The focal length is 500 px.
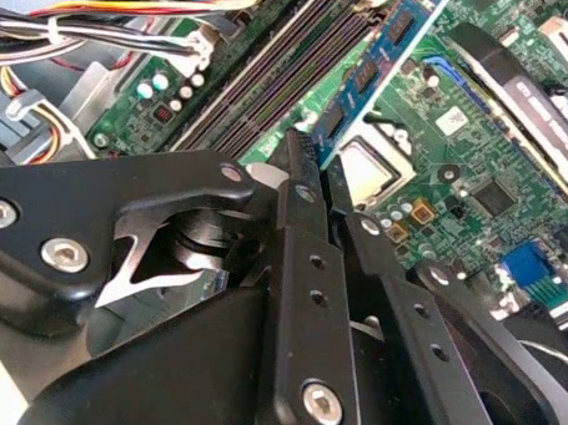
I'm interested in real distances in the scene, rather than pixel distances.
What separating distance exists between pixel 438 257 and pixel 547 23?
13.9 cm

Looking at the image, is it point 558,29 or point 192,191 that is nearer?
point 192,191

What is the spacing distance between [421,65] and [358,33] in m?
0.036

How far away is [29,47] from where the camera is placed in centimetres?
18.7

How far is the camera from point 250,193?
117 mm

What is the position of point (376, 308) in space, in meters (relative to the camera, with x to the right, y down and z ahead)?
(0.018, 0.019, 0.100)

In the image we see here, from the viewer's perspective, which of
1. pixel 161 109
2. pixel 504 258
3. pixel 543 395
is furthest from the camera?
pixel 504 258

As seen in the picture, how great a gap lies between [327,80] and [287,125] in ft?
0.103

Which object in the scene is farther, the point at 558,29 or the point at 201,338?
the point at 558,29

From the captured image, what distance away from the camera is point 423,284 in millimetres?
115

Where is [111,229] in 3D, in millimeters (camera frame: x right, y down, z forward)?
(-30, 3, 85)

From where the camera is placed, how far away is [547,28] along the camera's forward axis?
22.0 centimetres

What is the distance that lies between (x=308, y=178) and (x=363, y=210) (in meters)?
0.143

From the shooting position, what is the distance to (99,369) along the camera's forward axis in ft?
0.217

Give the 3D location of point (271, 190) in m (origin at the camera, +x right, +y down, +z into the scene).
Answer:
(-0.003, -0.006, 0.130)

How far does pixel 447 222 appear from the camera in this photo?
0.940 feet

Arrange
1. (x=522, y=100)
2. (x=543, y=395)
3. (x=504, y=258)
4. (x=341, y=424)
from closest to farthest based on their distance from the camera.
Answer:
(x=341, y=424), (x=543, y=395), (x=522, y=100), (x=504, y=258)

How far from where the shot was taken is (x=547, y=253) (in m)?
0.286

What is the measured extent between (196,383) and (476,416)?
0.042m

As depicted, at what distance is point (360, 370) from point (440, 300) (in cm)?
3.5

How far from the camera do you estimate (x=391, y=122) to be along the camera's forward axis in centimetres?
25.5

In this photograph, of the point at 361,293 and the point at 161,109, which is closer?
the point at 361,293

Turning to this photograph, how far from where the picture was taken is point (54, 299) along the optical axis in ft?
0.232
